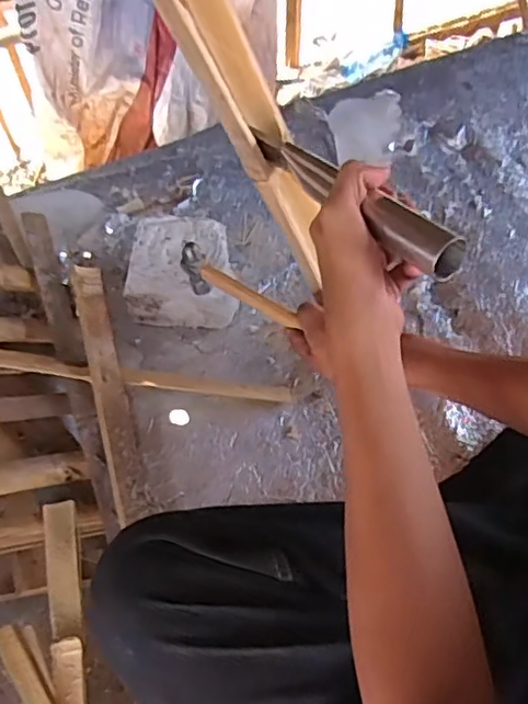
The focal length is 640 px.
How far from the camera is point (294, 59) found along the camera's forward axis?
169.8 cm

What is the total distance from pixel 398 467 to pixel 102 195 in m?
0.67

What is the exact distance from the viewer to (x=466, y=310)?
2.630 ft

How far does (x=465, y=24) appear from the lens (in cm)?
176.5

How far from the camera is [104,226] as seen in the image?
2.927 ft

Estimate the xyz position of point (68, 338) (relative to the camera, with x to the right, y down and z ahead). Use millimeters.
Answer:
(-233, -13, 768)

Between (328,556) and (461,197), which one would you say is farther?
(461,197)

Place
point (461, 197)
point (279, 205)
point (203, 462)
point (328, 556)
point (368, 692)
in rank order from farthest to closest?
point (461, 197)
point (203, 462)
point (279, 205)
point (328, 556)
point (368, 692)

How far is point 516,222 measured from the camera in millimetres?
870

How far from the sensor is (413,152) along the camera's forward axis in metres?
0.94

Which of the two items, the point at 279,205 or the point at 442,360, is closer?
the point at 442,360

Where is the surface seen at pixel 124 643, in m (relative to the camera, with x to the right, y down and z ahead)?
(-0.102, 0.213, 0.450)

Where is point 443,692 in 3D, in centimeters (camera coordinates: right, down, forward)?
(9.7, 18.6, 33.3)

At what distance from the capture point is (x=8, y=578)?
2.029ft

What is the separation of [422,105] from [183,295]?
50.1cm

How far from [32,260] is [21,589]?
0.40m

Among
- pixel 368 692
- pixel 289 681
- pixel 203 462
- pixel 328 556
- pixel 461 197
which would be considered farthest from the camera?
pixel 461 197

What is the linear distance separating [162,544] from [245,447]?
0.873 ft

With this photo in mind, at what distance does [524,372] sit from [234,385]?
0.35m

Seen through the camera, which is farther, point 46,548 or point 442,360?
point 46,548

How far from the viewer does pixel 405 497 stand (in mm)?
407

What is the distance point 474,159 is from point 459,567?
70.0 cm

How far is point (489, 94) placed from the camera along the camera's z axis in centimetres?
97.3
